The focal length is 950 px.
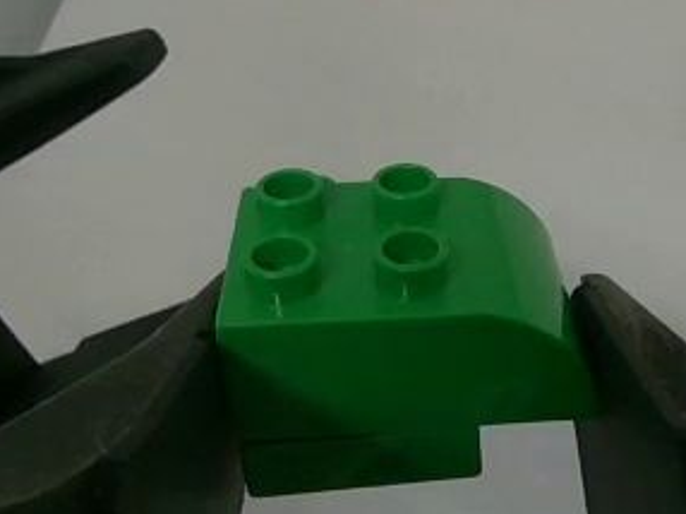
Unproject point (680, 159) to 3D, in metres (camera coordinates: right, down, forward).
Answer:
(0.134, -0.038, 0.363)

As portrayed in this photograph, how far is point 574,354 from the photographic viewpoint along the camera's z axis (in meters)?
0.12

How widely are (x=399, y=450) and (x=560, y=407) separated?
21 mm

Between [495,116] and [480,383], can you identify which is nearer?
[480,383]

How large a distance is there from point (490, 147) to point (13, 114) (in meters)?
0.29

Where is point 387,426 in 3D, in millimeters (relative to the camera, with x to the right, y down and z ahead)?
(6, 21, 122)

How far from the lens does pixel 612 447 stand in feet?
0.40

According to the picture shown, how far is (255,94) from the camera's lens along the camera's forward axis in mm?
525

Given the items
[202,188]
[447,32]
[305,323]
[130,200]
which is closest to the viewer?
[305,323]

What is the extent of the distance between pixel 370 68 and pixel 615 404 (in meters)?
0.38

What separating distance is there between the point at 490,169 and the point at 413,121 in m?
0.05

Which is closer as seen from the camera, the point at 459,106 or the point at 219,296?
the point at 219,296

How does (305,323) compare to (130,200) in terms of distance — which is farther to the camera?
(130,200)

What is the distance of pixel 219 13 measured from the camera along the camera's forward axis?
56.1 cm

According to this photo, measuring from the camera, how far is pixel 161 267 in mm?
541

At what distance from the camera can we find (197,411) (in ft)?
0.36

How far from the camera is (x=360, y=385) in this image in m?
0.12

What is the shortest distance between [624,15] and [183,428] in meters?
0.34

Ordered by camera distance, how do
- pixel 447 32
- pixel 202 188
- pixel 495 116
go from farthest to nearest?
pixel 202 188 → pixel 447 32 → pixel 495 116

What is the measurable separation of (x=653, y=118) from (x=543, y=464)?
5.72 inches

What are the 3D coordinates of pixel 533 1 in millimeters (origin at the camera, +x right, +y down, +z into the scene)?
(88, -118, 422)

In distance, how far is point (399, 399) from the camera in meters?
0.12

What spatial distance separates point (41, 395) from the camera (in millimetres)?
214
